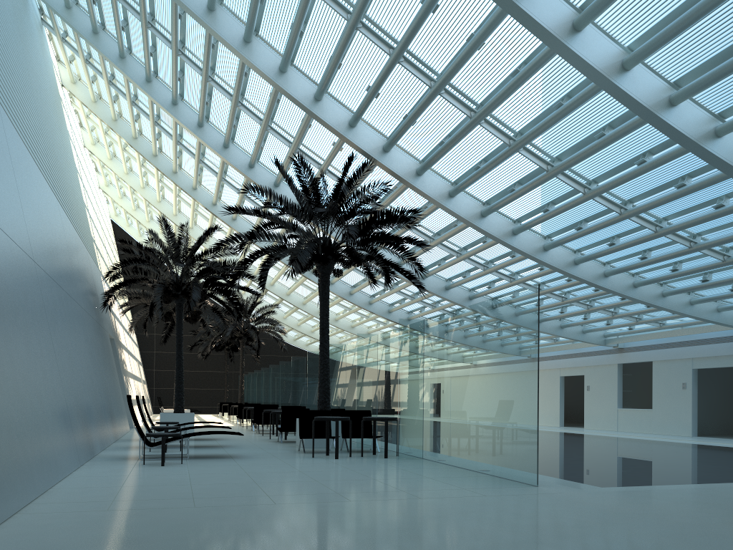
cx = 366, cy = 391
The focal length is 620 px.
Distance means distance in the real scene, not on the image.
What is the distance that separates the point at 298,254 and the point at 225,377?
28854mm

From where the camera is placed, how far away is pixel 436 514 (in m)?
6.06

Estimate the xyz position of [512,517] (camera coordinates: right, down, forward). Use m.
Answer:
(1.40, 1.20, 5.96)

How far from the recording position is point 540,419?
2933cm

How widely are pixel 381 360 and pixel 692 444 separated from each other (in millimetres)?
9701

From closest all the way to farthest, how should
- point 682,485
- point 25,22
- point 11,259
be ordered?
point 11,259 → point 682,485 → point 25,22

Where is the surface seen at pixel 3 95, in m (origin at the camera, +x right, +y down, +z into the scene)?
(-5.94, -4.83, 10.20)

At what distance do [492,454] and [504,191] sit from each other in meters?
7.97

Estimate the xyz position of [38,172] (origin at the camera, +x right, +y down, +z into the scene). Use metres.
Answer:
(-6.46, -4.29, 12.28)

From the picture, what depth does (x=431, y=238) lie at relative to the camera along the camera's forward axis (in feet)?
60.5

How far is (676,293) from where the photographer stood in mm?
16592

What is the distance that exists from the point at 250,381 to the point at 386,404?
23402 millimetres

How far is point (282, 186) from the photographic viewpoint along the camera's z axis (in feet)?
66.1

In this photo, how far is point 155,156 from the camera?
24.8m

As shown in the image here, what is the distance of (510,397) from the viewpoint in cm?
882

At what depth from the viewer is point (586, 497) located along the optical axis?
23.8 feet

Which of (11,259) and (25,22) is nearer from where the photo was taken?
(11,259)

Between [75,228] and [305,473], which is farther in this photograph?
[75,228]

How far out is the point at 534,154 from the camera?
1252 centimetres

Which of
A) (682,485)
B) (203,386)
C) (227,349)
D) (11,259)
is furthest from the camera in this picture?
(203,386)

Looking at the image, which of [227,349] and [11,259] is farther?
[227,349]

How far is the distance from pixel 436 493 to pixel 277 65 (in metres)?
11.1

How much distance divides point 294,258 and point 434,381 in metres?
4.09
